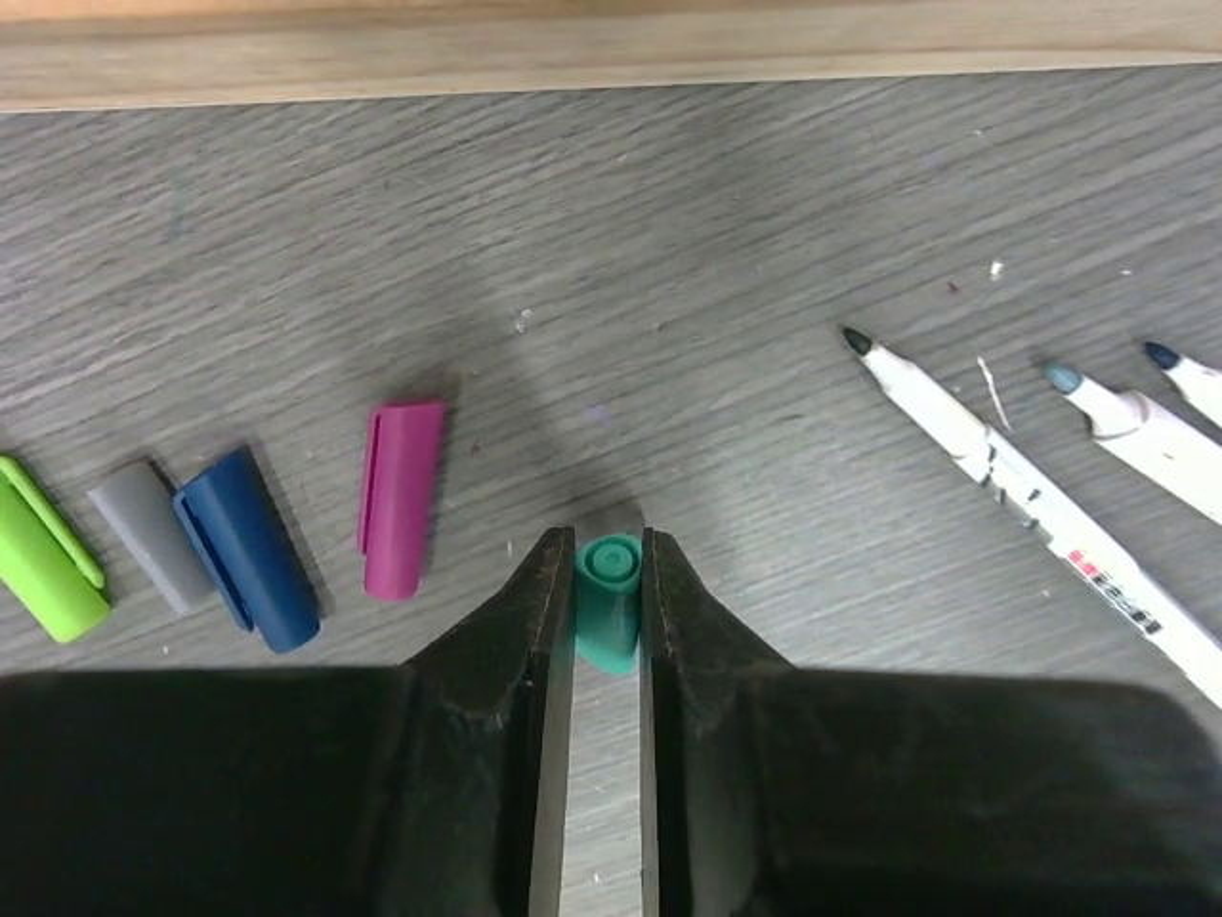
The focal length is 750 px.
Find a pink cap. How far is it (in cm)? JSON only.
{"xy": [405, 430], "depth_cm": 14.1}
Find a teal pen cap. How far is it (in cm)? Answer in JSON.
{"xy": [608, 562], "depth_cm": 13.4}
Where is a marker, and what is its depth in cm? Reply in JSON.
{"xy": [986, 457], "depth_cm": 14.7}
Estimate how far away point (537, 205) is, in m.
0.14
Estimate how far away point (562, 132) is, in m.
0.14
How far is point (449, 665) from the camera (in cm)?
8.1
